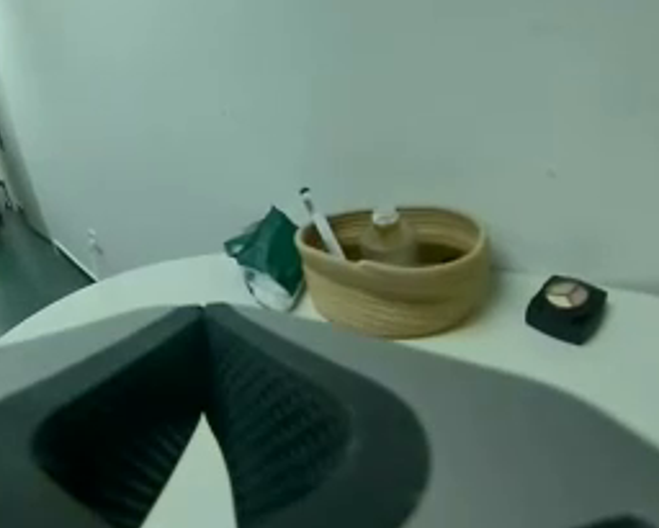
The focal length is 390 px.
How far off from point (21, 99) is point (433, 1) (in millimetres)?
2275

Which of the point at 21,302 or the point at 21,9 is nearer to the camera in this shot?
the point at 21,9

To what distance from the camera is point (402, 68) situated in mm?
420

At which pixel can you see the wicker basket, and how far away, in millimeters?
[400, 274], 409 millimeters

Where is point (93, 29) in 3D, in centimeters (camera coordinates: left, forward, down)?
(61.1, 76.6, -60.0)

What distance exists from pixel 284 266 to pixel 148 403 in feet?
1.402

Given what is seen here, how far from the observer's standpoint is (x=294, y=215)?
666mm

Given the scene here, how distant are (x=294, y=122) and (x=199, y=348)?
506 millimetres

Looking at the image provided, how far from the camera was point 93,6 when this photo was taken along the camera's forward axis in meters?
0.715

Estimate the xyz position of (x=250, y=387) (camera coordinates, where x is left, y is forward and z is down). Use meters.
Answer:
(0.017, 0.097, 0.030)

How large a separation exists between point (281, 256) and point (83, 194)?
4.479 ft

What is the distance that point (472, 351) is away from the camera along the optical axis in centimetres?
41.2

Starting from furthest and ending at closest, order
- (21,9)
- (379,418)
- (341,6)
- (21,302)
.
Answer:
1. (21,302)
2. (21,9)
3. (341,6)
4. (379,418)

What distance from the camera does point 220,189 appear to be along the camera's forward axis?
76.7 cm

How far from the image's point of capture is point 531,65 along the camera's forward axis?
349 millimetres

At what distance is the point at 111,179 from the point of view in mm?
1141

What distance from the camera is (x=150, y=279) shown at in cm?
62.5

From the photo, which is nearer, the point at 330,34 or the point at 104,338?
the point at 104,338
